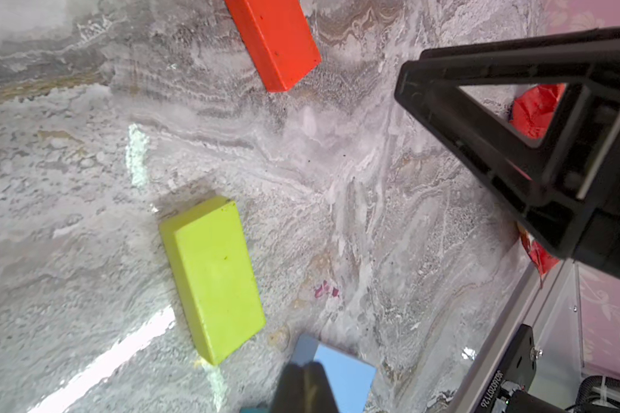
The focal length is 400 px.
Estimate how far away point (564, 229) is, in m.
0.129
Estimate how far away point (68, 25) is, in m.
0.140
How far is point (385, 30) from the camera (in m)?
0.263
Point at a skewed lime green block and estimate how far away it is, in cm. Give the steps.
Location: (206, 247)
Opposite edges: (194, 207), (237, 348)
Size in pixels = √((237 − 194)² + (348 − 207)²) = 147 px
Real size ≈ 6.3 cm
Depth = focal length × real size / size in pixels = 400 × 6.3 / 147 = 17.1 cm
